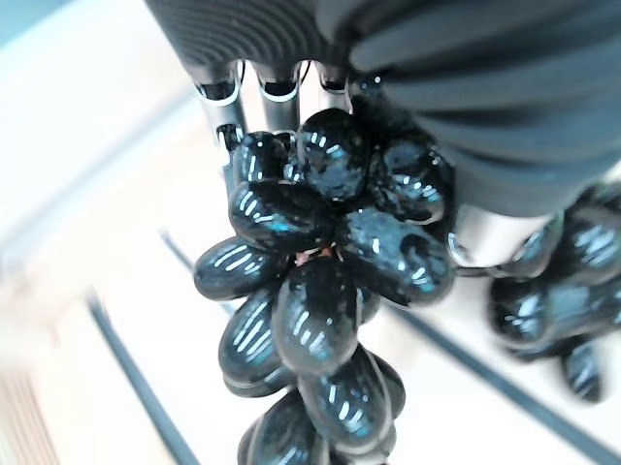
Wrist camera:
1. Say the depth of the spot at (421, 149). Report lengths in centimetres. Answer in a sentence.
From the lens, the spot at (421, 149) is about 8.9 centimetres away.
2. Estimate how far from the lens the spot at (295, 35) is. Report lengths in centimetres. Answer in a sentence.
From where the picture was taken, the spot at (295, 35) is about 7.0 centimetres away.
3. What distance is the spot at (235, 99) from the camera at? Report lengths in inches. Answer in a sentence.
The camera sees the spot at (235, 99) at a depth of 4.5 inches.
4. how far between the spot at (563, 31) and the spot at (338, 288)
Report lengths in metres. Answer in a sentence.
The vector from the spot at (563, 31) to the spot at (338, 288) has a length of 0.062 metres.
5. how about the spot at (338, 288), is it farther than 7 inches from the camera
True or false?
False
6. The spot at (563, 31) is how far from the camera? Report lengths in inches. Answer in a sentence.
From the lens, the spot at (563, 31) is about 1.5 inches away.
